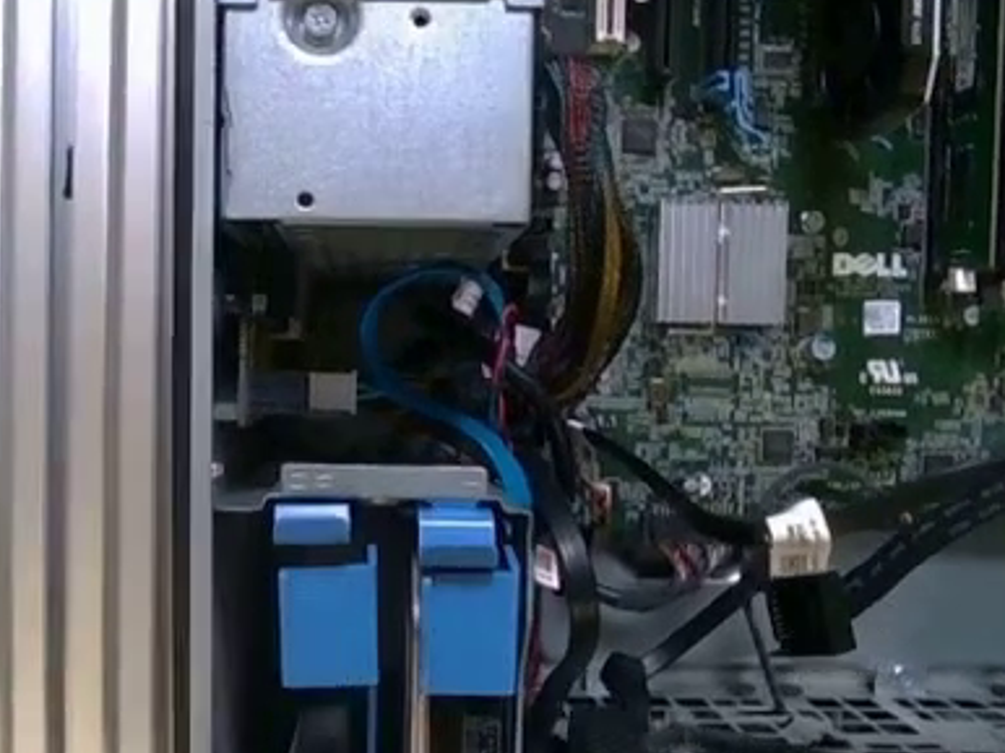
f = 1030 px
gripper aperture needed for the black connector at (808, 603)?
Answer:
1.3 cm
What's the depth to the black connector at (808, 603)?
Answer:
17.4 cm
